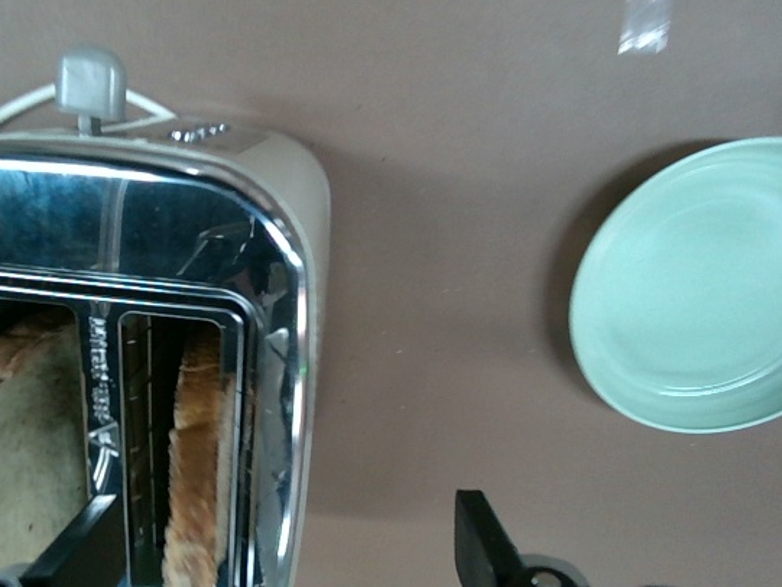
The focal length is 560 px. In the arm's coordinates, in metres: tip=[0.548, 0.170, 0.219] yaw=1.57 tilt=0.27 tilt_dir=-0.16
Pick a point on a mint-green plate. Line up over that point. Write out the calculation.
Mint-green plate: at (678, 295)
Spot straight below the gripper: (305, 414)
Error right in the picture ~ 0.235 m
Error up in the picture ~ -0.019 m (measured in the arm's xy plane; from this camera angle, the point appears above the landing spot)
Picture right, in the arm's axes = (cos(yaw), sin(yaw)) = (cos(1.57), sin(1.57)) = (0.001, 1.000)
Picture up, in the arm's axes = (-sin(yaw), cos(yaw)) = (-1.000, 0.001)
Move = error right * picture right + error up * picture up = 0.235 * (0.001, 1.000) + (-0.019) * (-1.000, 0.001) = (0.019, 0.235) m
New position = tip + move = (0.548, 0.170) + (0.019, 0.235) = (0.567, 0.405) m
Distance to move = sqrt(0.019**2 + 0.235**2) = 0.236 m
Lined up before moving (within 0.02 m)? 0.236 >= 0.02, so no
